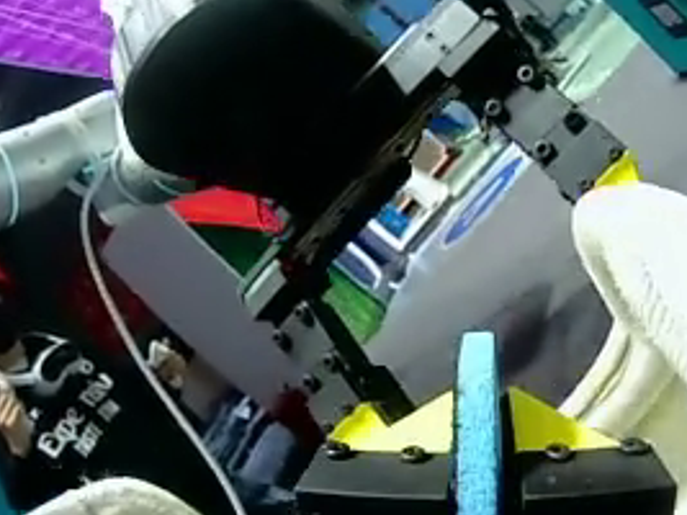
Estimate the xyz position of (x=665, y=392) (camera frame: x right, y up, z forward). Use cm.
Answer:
(7.3, -3.4, 10.9)

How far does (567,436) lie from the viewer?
9.1cm

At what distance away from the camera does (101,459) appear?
1.282 meters

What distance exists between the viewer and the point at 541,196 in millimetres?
650

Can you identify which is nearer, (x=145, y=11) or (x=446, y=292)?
(x=145, y=11)

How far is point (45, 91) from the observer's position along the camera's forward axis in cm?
606.0

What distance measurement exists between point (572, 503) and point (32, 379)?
1.539m

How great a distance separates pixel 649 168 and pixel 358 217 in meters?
0.316

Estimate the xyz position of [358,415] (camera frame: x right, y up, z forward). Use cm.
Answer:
(0.3, -5.0, 17.0)

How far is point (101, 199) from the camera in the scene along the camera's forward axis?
2.228ft

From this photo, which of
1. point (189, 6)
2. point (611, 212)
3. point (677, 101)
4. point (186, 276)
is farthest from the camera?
point (186, 276)

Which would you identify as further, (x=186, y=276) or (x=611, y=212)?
(x=186, y=276)

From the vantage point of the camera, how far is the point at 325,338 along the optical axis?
0.607 ft

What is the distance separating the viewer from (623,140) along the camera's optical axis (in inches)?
19.77

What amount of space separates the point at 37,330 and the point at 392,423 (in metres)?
1.567

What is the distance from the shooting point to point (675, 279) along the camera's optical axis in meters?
0.075

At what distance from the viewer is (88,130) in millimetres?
619

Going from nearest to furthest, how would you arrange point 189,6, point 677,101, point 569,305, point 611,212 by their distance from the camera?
point 611,212 → point 189,6 → point 569,305 → point 677,101

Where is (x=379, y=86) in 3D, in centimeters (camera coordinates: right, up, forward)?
(1.0, 5.5, 17.0)

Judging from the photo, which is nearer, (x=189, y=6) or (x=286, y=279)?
(x=189, y=6)

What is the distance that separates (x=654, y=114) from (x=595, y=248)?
1.589 feet

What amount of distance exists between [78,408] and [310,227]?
4.612 feet

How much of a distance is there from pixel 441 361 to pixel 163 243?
15.781 feet
